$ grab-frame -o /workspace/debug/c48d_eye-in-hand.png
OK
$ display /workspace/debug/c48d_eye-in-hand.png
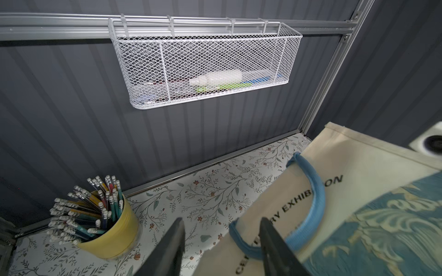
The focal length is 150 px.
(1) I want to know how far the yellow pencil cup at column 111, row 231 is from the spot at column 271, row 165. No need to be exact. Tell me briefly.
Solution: Roughly 57 cm.
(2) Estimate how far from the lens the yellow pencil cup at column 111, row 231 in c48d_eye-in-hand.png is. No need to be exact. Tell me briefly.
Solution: Estimated at 32 cm.
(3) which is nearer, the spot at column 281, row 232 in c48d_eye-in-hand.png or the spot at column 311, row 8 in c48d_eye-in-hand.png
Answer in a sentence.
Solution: Pretty sure it's the spot at column 281, row 232 in c48d_eye-in-hand.png.
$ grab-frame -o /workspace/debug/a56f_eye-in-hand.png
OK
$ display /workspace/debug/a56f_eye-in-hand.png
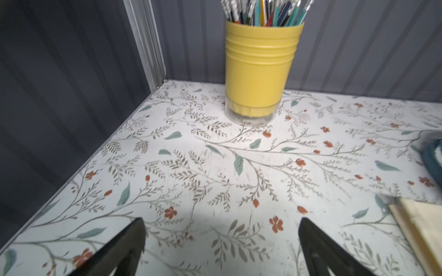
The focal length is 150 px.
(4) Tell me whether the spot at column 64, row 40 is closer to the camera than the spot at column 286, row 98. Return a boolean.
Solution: True
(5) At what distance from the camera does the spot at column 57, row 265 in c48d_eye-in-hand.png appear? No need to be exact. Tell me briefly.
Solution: Looks like 39 cm.
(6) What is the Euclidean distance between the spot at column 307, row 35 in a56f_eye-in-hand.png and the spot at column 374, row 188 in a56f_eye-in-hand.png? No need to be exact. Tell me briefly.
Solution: They're about 33 cm apart.
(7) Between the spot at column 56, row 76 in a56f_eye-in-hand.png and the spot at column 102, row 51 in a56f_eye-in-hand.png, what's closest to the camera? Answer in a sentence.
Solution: The spot at column 56, row 76 in a56f_eye-in-hand.png is in front.
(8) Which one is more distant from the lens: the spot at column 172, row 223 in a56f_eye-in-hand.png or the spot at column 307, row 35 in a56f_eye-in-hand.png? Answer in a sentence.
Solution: That would be the spot at column 307, row 35 in a56f_eye-in-hand.png.
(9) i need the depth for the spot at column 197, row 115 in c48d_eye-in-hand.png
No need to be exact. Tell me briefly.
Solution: Its depth is about 51 cm.
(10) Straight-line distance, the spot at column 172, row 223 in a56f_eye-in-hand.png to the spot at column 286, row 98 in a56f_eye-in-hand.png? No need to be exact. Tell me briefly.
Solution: approx 35 cm
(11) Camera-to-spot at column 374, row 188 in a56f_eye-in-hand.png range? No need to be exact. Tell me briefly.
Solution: Maybe 22 cm.
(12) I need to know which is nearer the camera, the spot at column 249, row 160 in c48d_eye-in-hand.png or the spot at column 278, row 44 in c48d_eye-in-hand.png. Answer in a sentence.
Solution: That would be the spot at column 278, row 44 in c48d_eye-in-hand.png.
